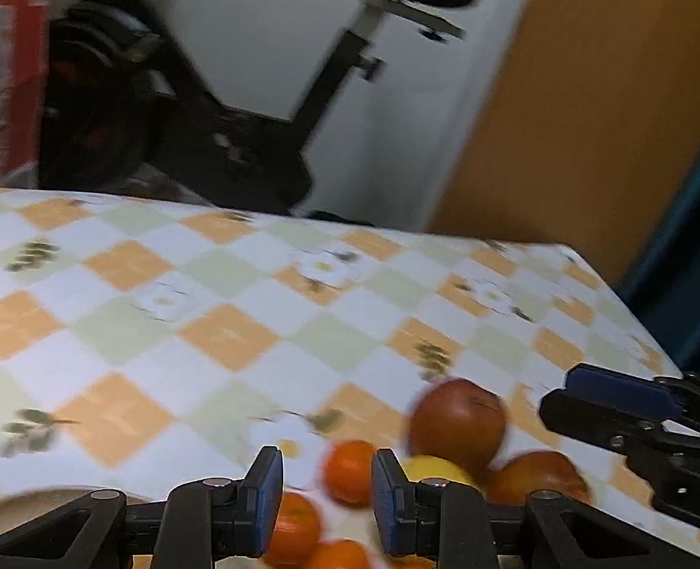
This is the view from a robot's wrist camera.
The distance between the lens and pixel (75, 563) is 0.062m.
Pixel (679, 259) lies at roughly 0.661m from the camera.
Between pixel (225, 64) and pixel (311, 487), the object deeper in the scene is pixel (225, 64).
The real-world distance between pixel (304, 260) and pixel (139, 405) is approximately 0.214m.
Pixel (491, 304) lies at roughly 0.490m from the camera.
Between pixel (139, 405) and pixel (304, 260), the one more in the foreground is pixel (139, 405).
